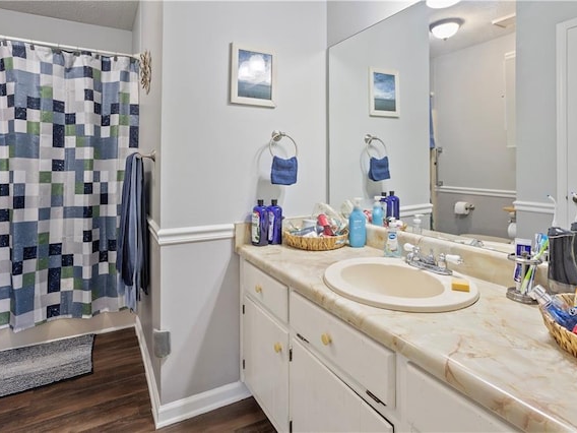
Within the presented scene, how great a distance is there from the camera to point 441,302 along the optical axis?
3.16ft

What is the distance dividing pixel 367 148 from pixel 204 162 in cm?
84

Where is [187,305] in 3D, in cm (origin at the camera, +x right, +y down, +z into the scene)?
(-48, 42, 167)

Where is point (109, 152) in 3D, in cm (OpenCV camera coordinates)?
(-128, -45, 247)

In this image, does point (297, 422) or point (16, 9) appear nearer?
point (297, 422)

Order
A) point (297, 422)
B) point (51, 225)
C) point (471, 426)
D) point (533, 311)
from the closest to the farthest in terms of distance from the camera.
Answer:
point (471, 426), point (533, 311), point (297, 422), point (51, 225)

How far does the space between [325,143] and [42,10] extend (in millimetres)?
2243

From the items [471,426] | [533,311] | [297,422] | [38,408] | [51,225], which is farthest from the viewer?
[51,225]

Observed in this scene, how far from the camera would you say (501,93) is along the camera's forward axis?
48.4 inches

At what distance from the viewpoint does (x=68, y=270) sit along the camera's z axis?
2428mm

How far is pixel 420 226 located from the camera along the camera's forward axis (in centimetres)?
159

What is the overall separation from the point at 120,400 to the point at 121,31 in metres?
2.64

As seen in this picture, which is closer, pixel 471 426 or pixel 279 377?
pixel 471 426

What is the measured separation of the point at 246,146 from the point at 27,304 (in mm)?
1863

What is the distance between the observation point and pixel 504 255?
1.19 m

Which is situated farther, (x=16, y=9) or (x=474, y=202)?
(x=16, y=9)

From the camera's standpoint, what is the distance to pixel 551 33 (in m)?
1.11

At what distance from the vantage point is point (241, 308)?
177 centimetres

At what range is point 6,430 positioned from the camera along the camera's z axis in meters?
1.60

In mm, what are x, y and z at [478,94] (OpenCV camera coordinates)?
(690, -444, 1296)

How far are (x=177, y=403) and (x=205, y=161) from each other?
3.80ft

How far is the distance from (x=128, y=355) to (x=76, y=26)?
2433 millimetres

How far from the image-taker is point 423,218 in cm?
160
